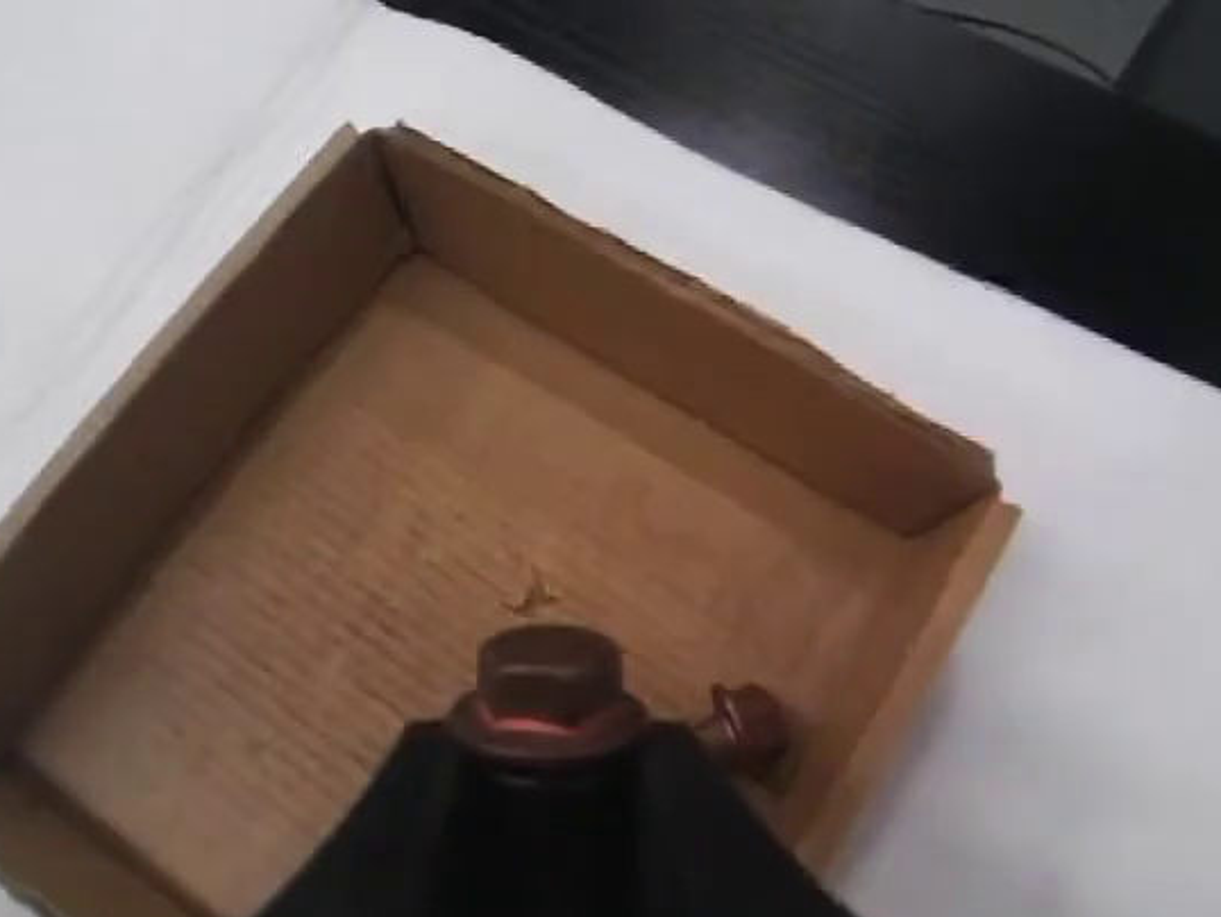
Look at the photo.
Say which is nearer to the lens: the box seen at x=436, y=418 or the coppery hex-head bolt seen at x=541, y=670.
coppery hex-head bolt

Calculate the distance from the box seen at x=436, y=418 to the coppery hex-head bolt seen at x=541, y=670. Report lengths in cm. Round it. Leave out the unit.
16

